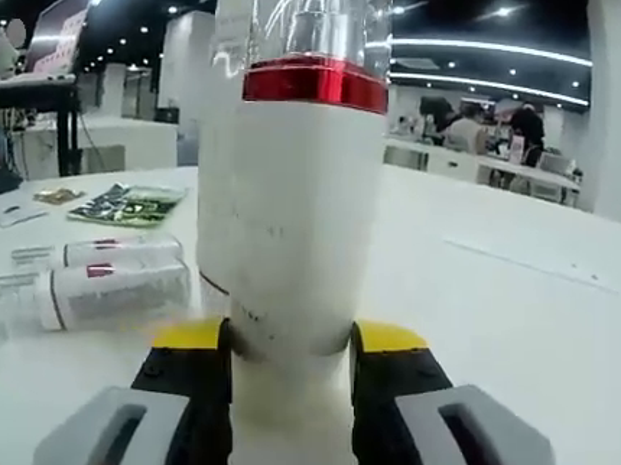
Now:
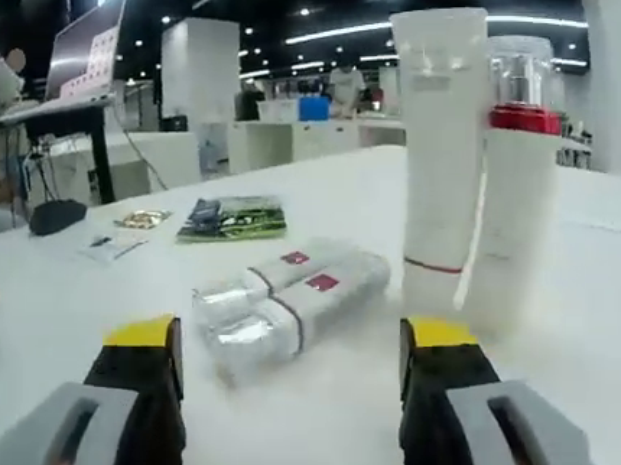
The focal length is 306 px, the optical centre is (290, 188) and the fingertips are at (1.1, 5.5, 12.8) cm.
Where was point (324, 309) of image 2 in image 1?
[81, 294]
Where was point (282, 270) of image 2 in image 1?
[84, 253]
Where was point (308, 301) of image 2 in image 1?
[69, 282]
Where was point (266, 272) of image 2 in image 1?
[71, 252]
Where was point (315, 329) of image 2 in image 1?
[75, 313]
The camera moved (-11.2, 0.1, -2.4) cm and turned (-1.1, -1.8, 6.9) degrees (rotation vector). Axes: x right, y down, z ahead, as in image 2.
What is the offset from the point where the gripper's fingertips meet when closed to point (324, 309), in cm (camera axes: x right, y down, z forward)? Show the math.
Match in image 1: (81, 294)
Lens distortion: too large to triangulate
Depth by eye ≈ 15.1 cm
Right of the camera ≈ 1.8 cm
Down from the camera ≈ 6.4 cm
From the fingertips = (right, down, depth) - fingertips = (1.8, 6.4, 15.1) - (1.1, 5.5, 12.8) = (0.7, 0.9, 2.3) cm
Between the fingers? no
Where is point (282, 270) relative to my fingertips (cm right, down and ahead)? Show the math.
Match in image 1: (84, 253)
Lens distortion: too large to triangulate
Depth by eye ≈ 18.4 cm
Right of the camera ≈ -0.5 cm
Down from the camera ≈ 5.1 cm
From the fingertips = (right, down, depth) - fingertips = (-0.5, 5.1, 18.4) - (1.1, 5.5, 12.8) = (-1.6, -0.4, 5.6) cm
Between the fingers? no
